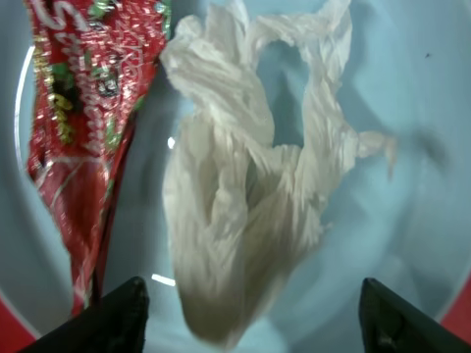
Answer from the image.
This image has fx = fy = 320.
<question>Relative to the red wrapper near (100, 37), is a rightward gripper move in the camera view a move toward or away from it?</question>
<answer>Away from</answer>
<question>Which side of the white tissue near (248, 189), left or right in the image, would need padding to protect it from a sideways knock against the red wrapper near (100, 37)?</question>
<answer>Left</answer>
